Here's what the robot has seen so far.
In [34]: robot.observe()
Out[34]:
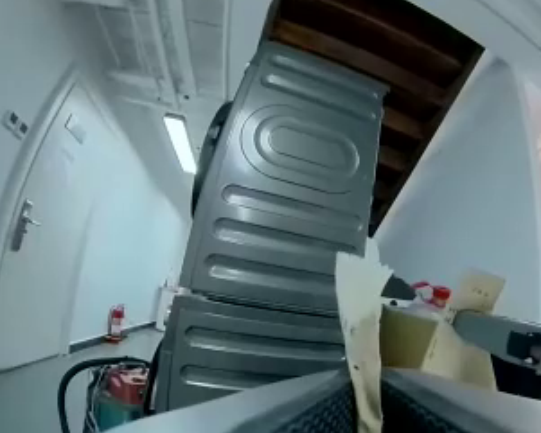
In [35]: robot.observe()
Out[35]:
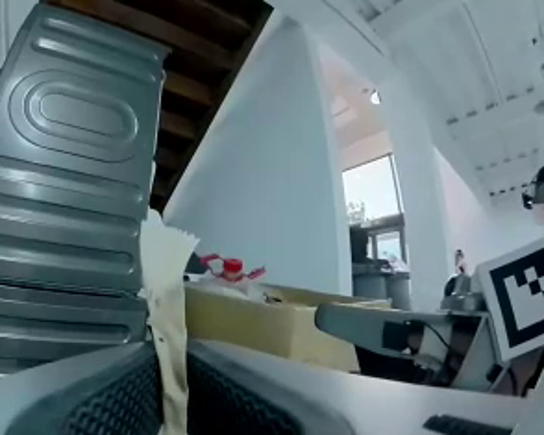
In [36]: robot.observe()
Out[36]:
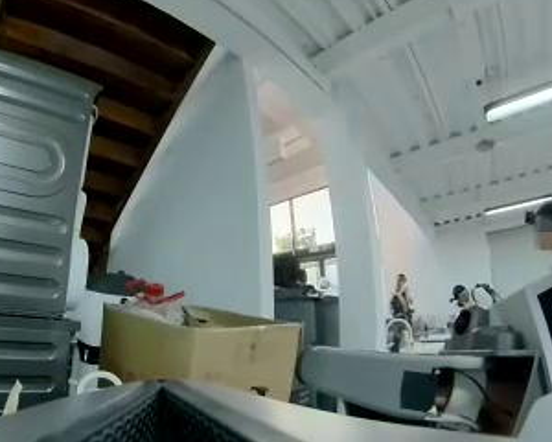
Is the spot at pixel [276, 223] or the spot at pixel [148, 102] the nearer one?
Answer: Between the spot at pixel [276, 223] and the spot at pixel [148, 102], the one closer to the camera is the spot at pixel [148, 102].
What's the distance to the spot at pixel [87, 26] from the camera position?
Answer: From where the picture was taken, the spot at pixel [87, 26] is about 1.15 m away.
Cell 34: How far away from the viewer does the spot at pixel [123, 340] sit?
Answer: The image puts the spot at pixel [123, 340] at a depth of 3.25 m.
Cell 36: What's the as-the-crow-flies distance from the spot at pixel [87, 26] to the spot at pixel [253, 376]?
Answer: The direct distance between the spot at pixel [87, 26] and the spot at pixel [253, 376] works out to 1.88 m.
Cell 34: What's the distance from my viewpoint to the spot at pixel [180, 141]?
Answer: The spot at pixel [180, 141] has a depth from the camera of 2.94 m.
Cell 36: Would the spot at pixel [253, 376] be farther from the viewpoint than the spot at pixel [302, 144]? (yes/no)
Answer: no
